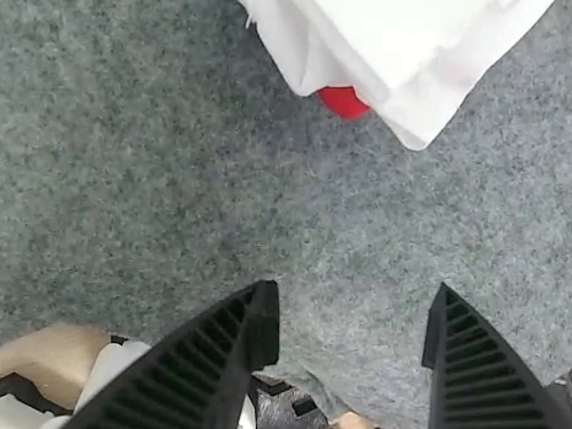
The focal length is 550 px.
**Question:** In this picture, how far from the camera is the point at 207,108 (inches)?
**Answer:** The camera is 7.6 in from the point at 207,108.

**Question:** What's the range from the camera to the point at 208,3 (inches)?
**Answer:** Estimated at 7.3 in.

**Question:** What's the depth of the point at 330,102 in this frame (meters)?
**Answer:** It's about 0.173 m away.

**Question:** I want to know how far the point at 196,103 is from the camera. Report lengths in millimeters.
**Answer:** Roughly 191 mm.

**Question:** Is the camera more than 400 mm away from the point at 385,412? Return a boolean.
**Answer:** False

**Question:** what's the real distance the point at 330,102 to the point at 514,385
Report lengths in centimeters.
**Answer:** Best guess: 10.5 cm.

